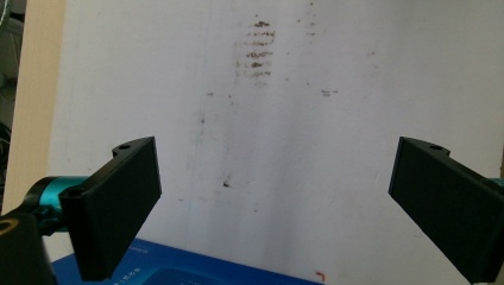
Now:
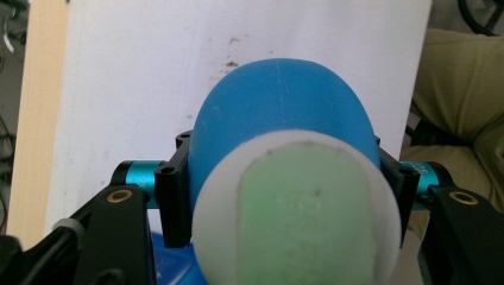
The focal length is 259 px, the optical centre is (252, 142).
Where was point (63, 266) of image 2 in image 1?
on the gripper
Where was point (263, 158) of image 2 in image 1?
moved
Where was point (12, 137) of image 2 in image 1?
hidden
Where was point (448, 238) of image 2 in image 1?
on the gripper
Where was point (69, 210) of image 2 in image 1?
hidden
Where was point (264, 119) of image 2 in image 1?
moved
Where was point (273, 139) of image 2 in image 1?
moved
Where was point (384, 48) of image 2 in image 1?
out of view
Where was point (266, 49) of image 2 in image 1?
[305, 0]
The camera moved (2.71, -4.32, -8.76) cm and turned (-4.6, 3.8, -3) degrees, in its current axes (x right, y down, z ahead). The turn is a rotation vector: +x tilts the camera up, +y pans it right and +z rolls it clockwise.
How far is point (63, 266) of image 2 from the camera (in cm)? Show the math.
Same point in image 1: it moves with the camera, so can't triangulate
Depth ≈ 6.4 cm
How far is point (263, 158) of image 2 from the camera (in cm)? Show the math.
Same point in image 1: it moved, so can't triangulate
Depth ≈ 6.3 cm
